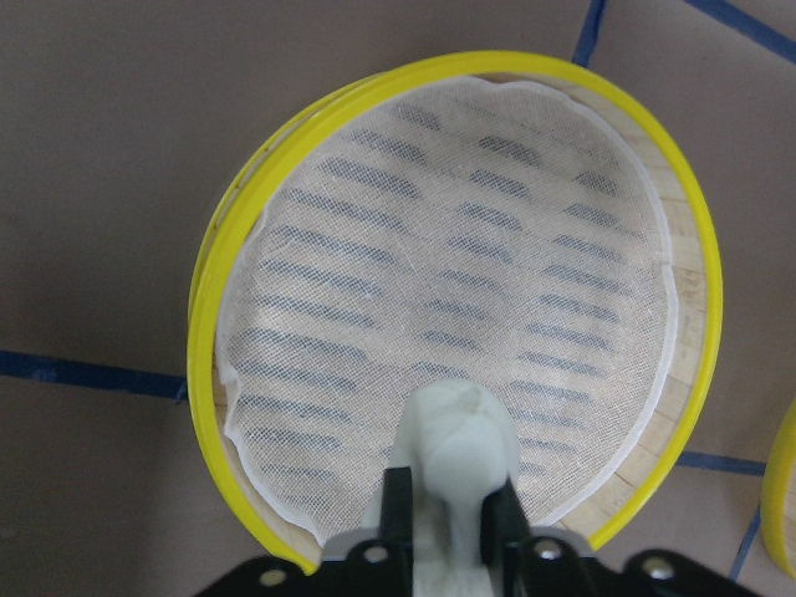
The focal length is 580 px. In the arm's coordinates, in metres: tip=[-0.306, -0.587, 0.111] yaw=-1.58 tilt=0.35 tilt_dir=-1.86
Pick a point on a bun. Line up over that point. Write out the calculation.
Bun: at (454, 435)
Spot straight below the gripper: (446, 507)
Gap right in the image ~ 0.005 m
Gap up in the image ~ 0.019 m
Image right, in the arm's axes = (cos(yaw), sin(yaw)) = (cos(-1.58), sin(-1.58)) = (-0.009, -1.000)
Image up, in the arm's axes = (-sin(yaw), cos(yaw)) = (1.000, -0.009)
Move = gap right * image right + gap up * image up = 0.005 * (-0.009, -1.000) + 0.019 * (1.000, -0.009) = (0.019, -0.005) m
New position = tip + move = (-0.306, -0.587) + (0.019, -0.005) = (-0.287, -0.592) m
Length of the move = sqrt(0.019**2 + (-0.005)**2) = 0.01965 m
Lined up to begin with (within 0.02 m)? 0.01965 < 0.02, so yes
